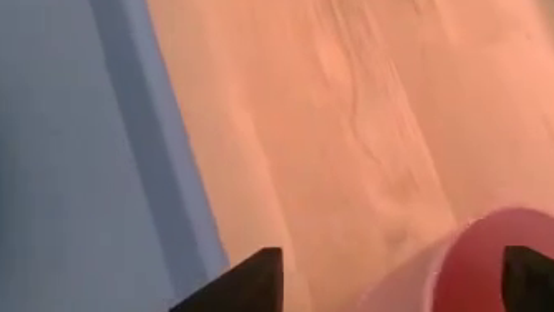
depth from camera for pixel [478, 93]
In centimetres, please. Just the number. 31.8
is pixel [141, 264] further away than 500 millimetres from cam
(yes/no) no
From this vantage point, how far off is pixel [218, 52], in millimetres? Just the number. 278
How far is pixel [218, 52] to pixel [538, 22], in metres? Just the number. 0.228
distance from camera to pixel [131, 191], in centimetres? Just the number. 24.0
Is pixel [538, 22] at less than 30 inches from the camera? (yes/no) yes
